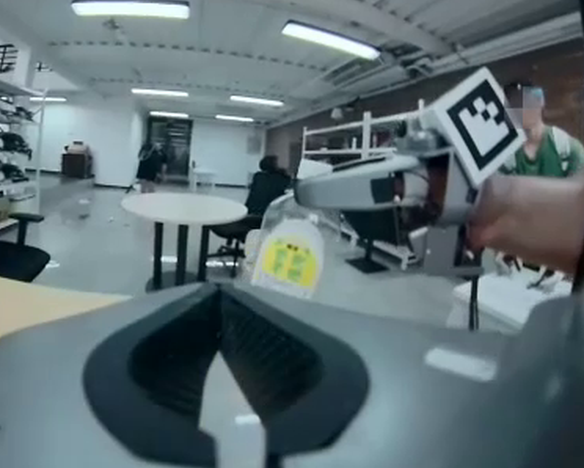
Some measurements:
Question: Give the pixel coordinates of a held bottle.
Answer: (288, 256)

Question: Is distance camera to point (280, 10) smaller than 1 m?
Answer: No.

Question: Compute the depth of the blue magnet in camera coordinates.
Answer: Not in this picture.

